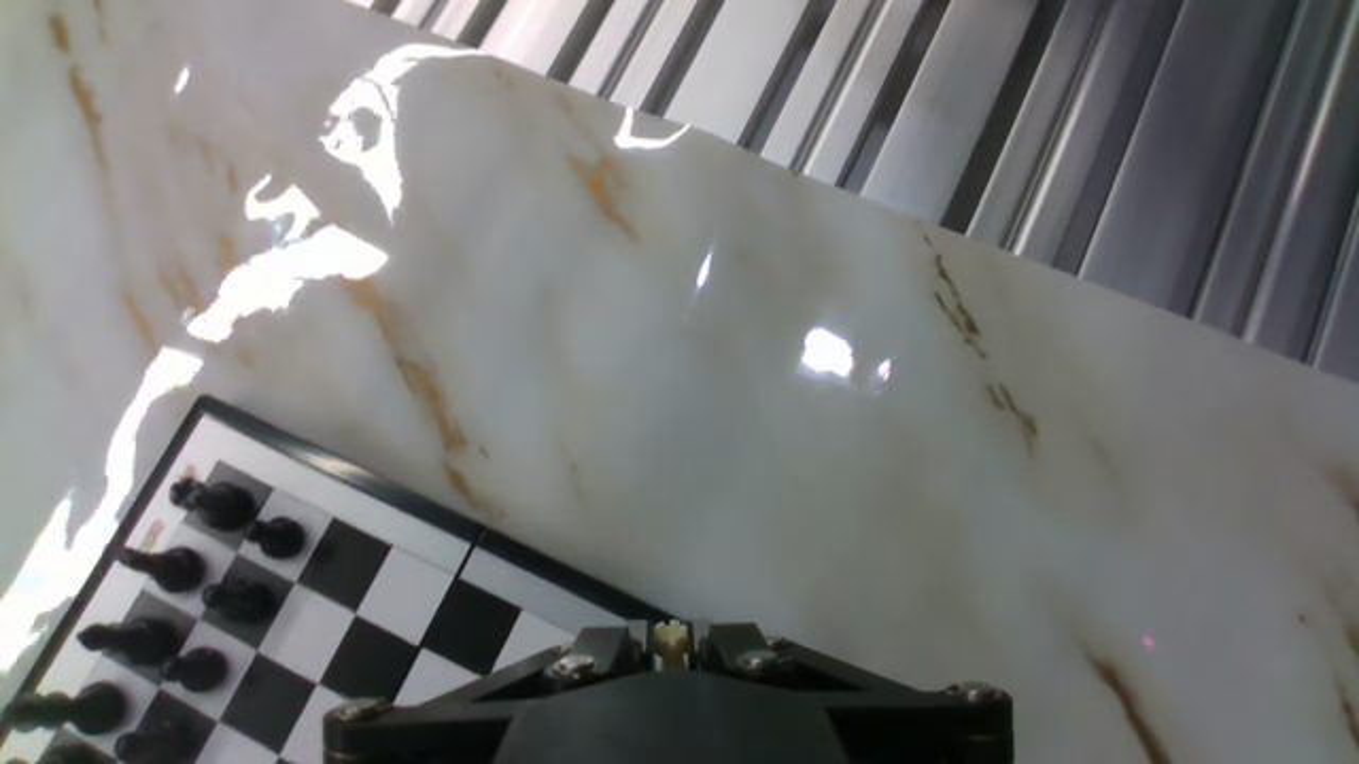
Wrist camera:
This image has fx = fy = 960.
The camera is 311 millimetres above the table.
